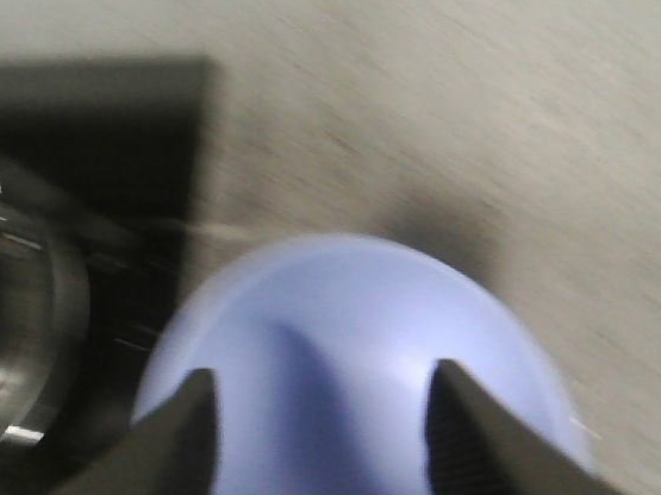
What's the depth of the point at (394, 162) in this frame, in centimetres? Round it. 31 centimetres
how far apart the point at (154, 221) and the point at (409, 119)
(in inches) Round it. 6 inches
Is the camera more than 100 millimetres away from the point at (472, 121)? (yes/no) Yes
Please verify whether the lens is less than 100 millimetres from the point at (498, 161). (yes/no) No
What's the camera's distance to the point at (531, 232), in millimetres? 278 millimetres
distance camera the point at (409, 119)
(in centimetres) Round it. 31 centimetres
